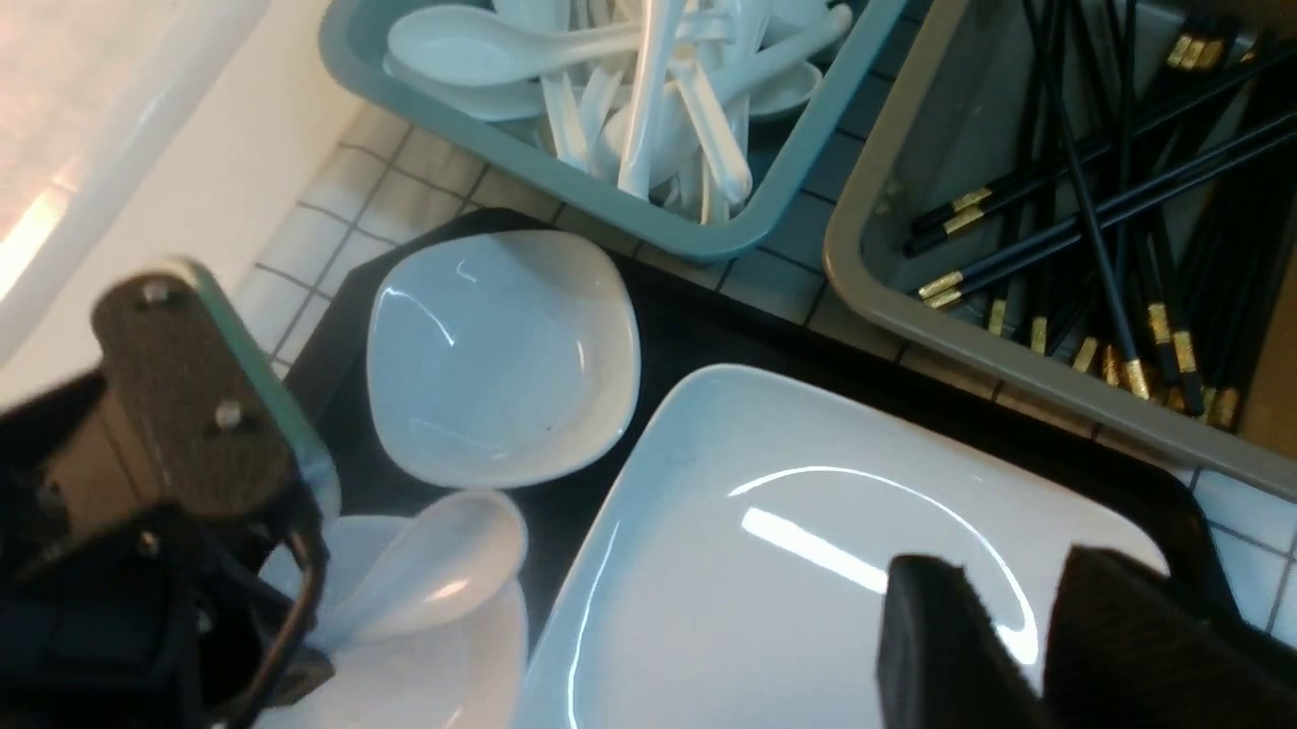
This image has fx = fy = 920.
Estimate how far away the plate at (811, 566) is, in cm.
39.0
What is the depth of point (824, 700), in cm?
39.3
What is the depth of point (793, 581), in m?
0.408
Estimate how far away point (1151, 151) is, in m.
0.451
